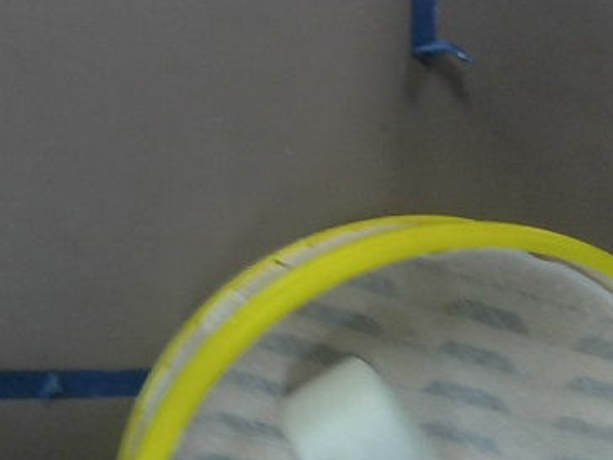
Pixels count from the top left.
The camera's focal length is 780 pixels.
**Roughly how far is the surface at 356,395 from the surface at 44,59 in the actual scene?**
It's about 158 mm.

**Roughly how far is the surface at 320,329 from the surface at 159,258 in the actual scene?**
It's about 64 mm.

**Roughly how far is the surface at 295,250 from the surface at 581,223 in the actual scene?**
It's about 118 mm.

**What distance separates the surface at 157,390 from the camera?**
Close to 259 mm.

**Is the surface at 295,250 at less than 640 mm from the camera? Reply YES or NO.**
YES.

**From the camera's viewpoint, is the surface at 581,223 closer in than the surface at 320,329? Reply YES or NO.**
NO.

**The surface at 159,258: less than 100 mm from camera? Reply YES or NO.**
NO.

